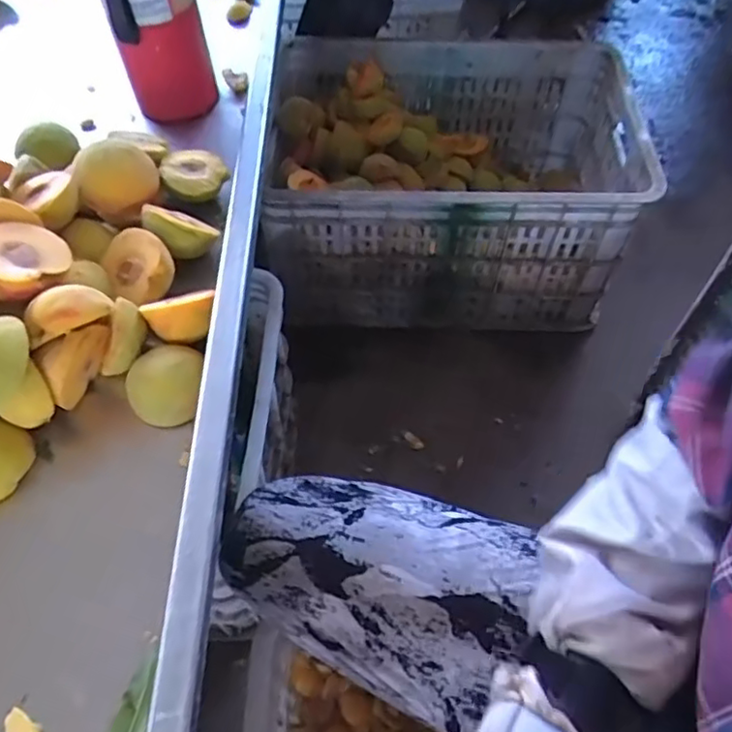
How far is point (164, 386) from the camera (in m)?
0.445
